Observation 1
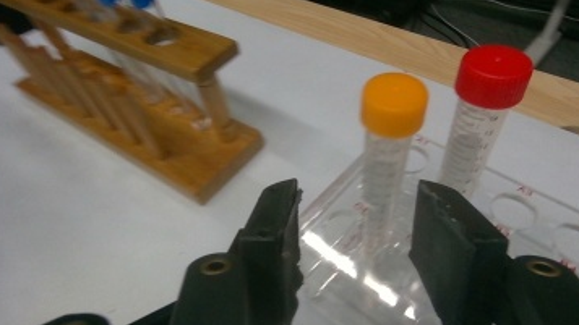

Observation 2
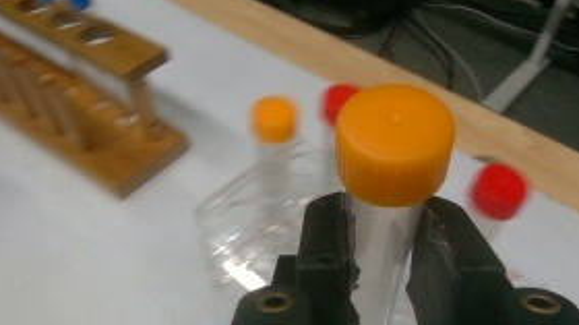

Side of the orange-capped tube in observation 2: right.
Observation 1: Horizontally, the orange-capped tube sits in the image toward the right.
